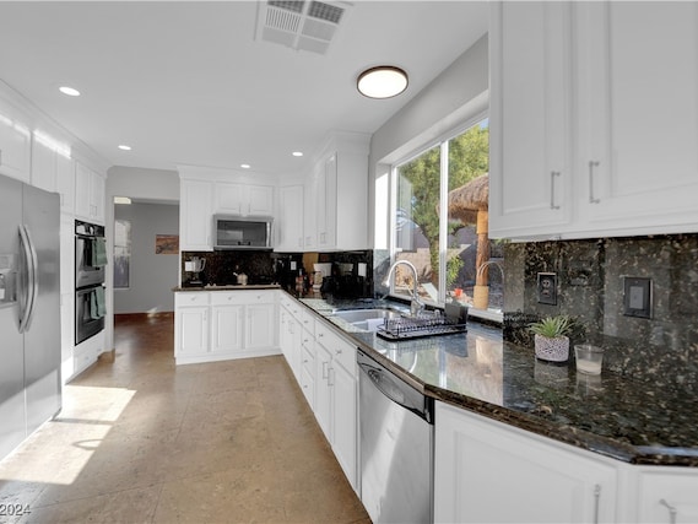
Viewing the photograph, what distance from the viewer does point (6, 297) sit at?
2.03 m

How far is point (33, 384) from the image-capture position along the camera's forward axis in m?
2.31

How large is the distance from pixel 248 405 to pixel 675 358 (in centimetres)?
285

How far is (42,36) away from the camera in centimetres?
179

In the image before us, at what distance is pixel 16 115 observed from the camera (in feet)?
8.24

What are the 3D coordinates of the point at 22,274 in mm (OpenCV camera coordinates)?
(-2103, 79, 2149)

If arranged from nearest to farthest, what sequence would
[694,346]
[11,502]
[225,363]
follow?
[694,346] → [11,502] → [225,363]

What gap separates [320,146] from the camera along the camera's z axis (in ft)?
11.3

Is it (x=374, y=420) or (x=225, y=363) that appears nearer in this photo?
(x=374, y=420)

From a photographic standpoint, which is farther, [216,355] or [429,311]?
[216,355]

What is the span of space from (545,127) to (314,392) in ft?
7.27

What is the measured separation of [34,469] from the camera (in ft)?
6.58

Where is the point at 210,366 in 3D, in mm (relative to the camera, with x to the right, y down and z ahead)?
(-1655, 1246, 3954)

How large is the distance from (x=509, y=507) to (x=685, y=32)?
1.27m

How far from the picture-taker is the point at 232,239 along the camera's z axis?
14.5 ft

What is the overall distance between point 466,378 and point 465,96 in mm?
1530

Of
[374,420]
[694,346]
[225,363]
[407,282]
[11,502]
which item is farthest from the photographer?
[225,363]

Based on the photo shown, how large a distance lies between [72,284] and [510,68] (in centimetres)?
421

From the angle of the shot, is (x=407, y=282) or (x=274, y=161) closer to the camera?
(x=407, y=282)

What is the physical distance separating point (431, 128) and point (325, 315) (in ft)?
4.74

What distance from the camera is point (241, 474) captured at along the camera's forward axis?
198 cm

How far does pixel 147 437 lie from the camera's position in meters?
2.38

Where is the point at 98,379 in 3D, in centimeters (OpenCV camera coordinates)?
(-261, 123, 347)
